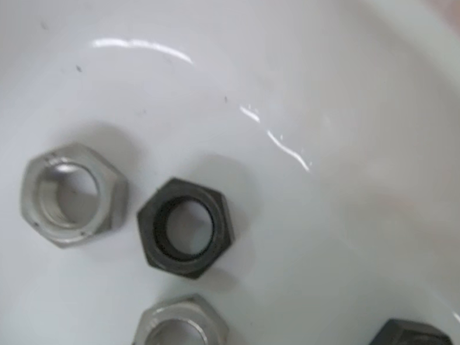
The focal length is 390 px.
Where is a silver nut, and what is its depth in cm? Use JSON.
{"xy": [67, 213], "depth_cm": 10.9}
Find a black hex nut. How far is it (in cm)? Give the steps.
Pixel: (180, 192)
Edges: (138, 212), (230, 244)
Apparent span = sqrt((230 - 138)**2 + (244 - 212)**2) = 97 px
Physical span ~ 2.6 cm
Distance from the camera = focal length * physical span / apparent span = 390 * 2.6 / 97 = 10.5 cm
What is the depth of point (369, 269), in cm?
11.9
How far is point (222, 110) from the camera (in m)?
0.114
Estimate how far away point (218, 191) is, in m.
0.116
